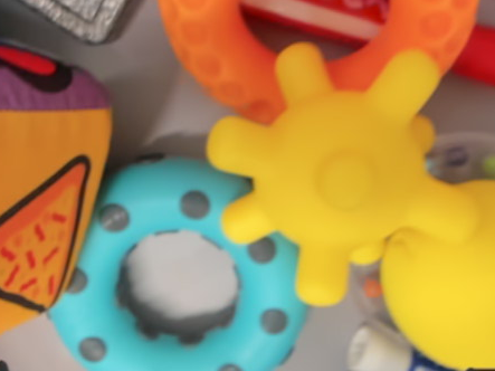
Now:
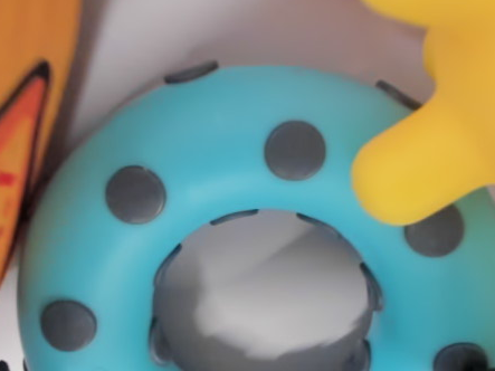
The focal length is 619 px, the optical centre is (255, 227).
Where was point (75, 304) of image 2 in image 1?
[77, 269]
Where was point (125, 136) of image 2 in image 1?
[111, 188]
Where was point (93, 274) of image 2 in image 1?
[88, 255]
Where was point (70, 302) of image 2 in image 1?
[75, 268]
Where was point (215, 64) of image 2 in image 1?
[161, 155]
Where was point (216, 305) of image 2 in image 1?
[155, 279]
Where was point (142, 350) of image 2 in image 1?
[110, 298]
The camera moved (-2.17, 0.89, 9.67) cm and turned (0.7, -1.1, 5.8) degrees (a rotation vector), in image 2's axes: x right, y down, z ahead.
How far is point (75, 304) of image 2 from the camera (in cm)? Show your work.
In image 1: (77, 269)
Lens distortion: small
Without the rotation = (77, 269) rotated by (-0.7, 1.1, -5.8) degrees = (95, 293)
Disparity in x = 95 - 75 = 20 px
Pixels from centre = 95 - 255 = -160 px
Depth = (focal length × move right - pixels from centre × move ahead) / disparity = (619 × (-2.17) - (-160) × 9.67) / 20 = (-1343.23 - (-1547.2)) / 20 = 203.97 / 20 = 10.2 cm
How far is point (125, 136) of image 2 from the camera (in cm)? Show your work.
In image 1: (111, 188)
Lens distortion: small
Without the rotation = (111, 188) rotated by (-0.7, 1.1, -5.8) degrees = (121, 210)
Disparity in y = 210 - 136 = 74 px
Pixels from centre = 210 - 227 = -17 px
Depth = (focal length × move down - pixels from centre × move ahead) / disparity = (619 × 0.89 - (-17) × 9.67) / 74 = (550.91 - (-164.39)) / 74 = 715.3 / 74 = 9.7 cm
